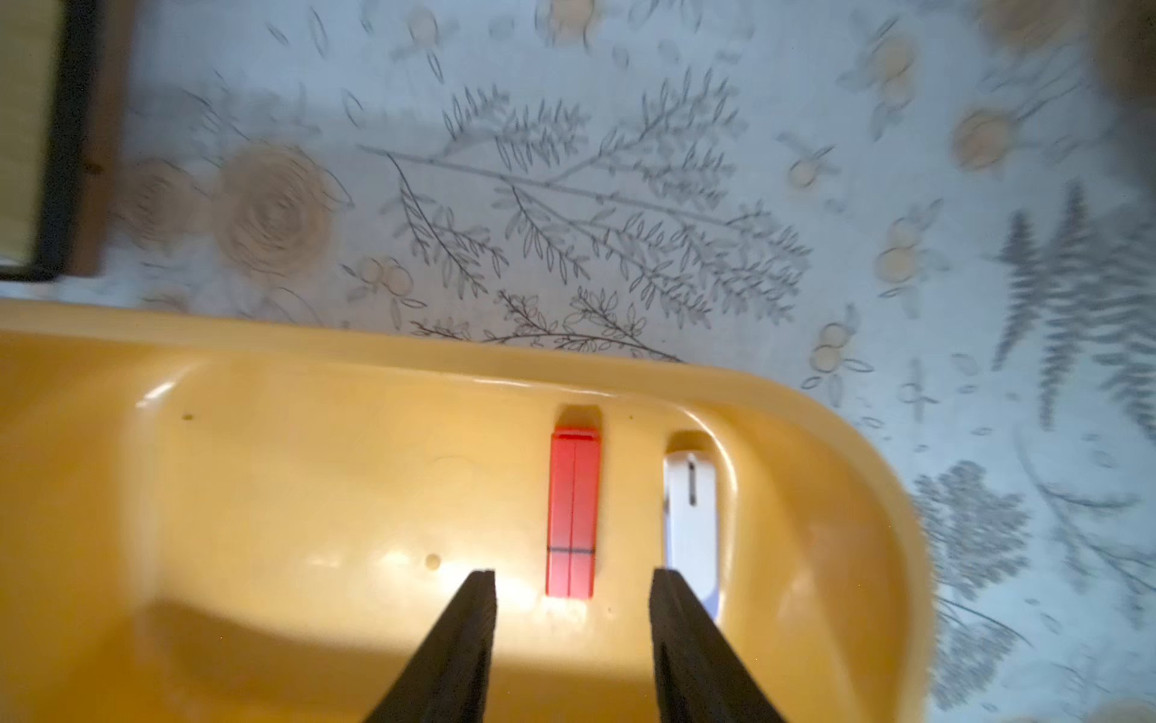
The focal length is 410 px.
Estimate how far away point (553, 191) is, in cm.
13.8
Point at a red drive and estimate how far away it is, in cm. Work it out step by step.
Position in the image: (575, 445)
Edge pixels: (569, 597), (577, 428)
Span in pixels = sqrt((577 - 569)^2 + (597 - 428)^2) = 169 px
True span: about 5.5 cm
Distance from the camera = focal length * true span / span in pixels = 410 * 5.5 / 169 = 13.3 cm
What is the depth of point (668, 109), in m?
0.134
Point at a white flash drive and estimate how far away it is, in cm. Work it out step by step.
Position in the image: (688, 473)
Edge pixels: (665, 536), (717, 535)
Span in pixels = sqrt((717 - 665)^2 + (536 - 535)^2) = 52 px
True span: about 1.7 cm
Distance from the camera = focal length * true span / span in pixels = 410 * 1.7 / 52 = 13.4 cm
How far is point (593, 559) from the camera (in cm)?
14.0
